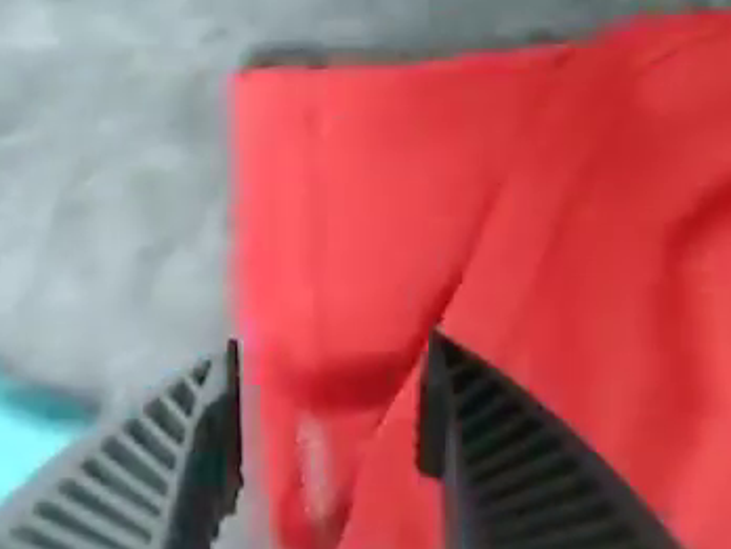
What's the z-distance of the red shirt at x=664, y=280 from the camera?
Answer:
About 230 millimetres from the camera.
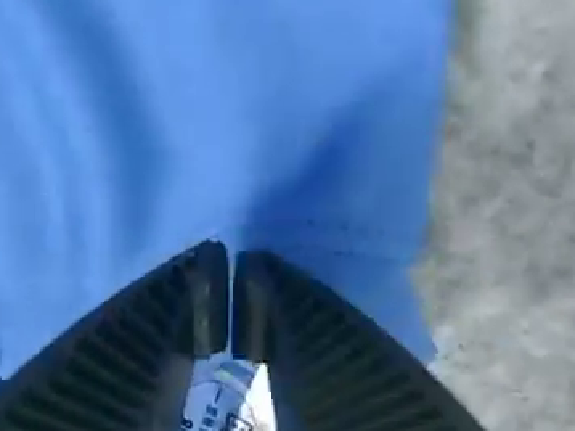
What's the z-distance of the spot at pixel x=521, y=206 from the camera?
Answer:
About 142 millimetres from the camera.
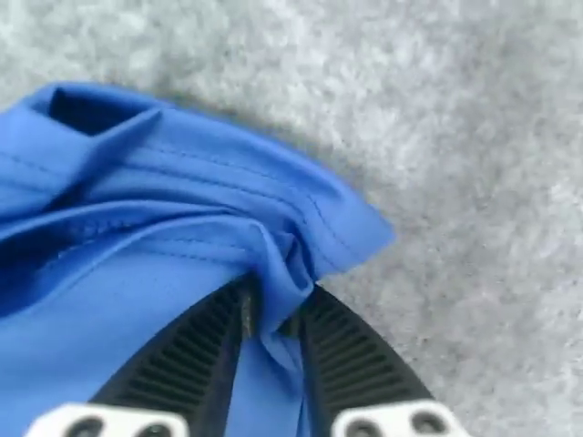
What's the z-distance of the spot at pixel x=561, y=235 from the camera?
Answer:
About 131 millimetres from the camera.
